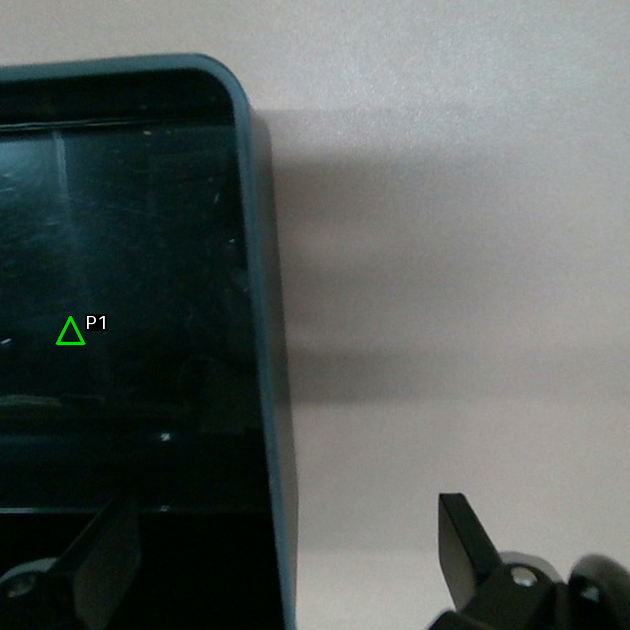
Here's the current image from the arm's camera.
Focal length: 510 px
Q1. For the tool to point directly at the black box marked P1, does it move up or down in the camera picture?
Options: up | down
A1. up

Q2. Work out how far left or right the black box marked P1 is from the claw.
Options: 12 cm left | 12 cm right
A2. 12 cm left

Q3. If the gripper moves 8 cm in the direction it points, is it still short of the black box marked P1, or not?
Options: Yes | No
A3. Yes

